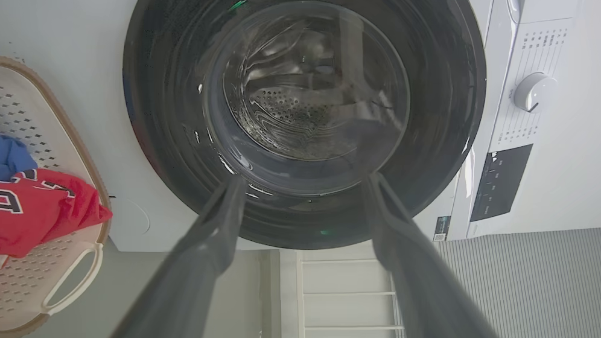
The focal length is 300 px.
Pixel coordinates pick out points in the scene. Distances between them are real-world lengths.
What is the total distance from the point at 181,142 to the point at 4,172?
22.0 centimetres

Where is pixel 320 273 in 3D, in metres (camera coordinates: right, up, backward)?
(0.133, -0.717, -2.042)

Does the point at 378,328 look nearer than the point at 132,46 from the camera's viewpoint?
No

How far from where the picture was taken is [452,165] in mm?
426

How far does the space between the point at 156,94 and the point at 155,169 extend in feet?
0.398

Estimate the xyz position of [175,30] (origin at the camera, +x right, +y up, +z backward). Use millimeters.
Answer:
(-160, 177, -377)

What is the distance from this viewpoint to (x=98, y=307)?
2.132ft

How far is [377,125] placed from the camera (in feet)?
1.519

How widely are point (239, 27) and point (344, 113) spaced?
0.663 feet

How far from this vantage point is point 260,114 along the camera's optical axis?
1.668 ft

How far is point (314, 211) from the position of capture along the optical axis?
0.521 m

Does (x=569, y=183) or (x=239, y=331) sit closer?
(x=569, y=183)

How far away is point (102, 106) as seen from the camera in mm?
475

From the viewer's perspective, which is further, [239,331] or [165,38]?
[239,331]

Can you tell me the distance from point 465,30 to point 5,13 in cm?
62.6

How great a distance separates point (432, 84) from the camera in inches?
15.23

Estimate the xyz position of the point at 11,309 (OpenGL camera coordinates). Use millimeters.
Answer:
(-364, -177, -372)

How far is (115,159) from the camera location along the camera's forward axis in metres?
0.532

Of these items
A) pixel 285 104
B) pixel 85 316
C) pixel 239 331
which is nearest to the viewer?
pixel 285 104

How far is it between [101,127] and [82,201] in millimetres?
126

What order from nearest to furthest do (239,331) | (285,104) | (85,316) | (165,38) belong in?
(165,38), (285,104), (85,316), (239,331)

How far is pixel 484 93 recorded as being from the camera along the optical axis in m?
0.377

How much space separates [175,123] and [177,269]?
0.411m
